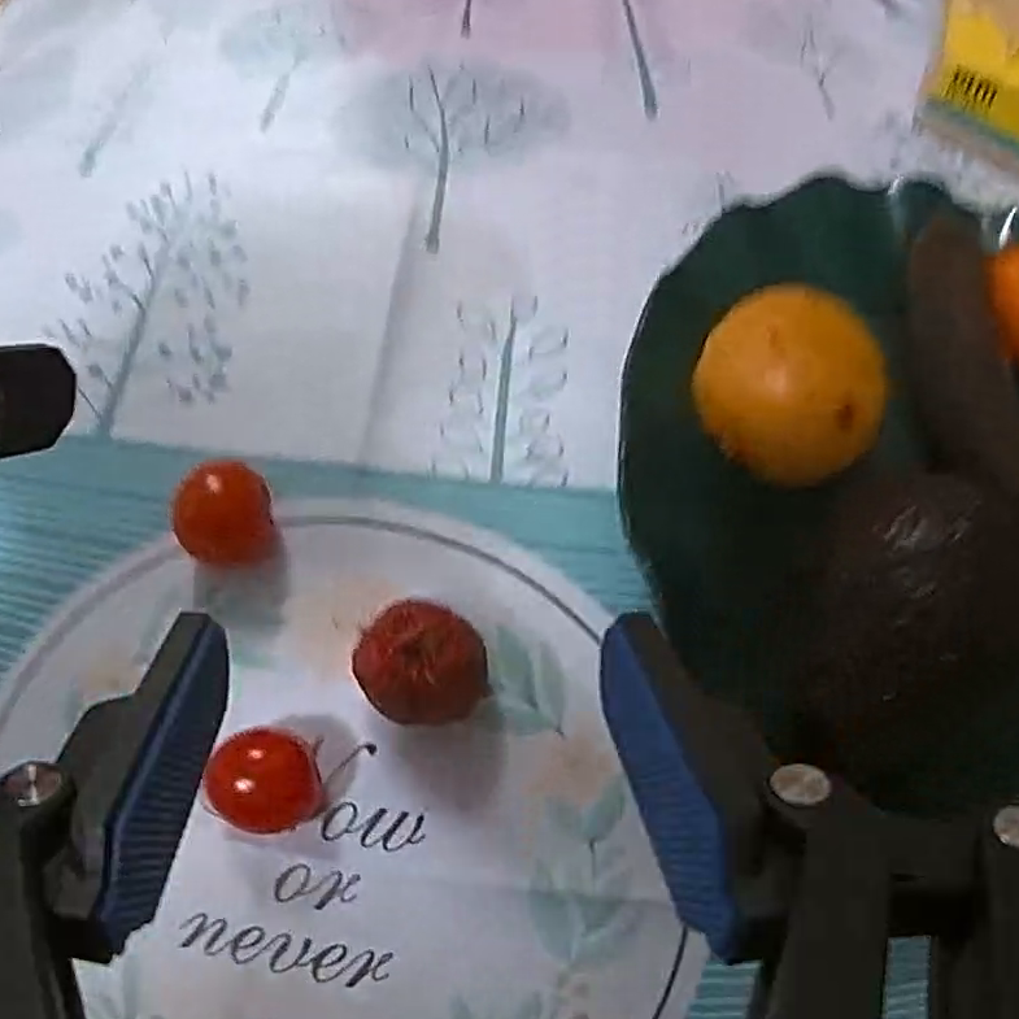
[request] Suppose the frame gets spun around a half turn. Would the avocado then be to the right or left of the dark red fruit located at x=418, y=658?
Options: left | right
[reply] left
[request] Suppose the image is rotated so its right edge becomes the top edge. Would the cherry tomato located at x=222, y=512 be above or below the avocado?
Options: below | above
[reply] below
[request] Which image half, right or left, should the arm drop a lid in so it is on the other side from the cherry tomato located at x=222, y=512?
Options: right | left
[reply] right
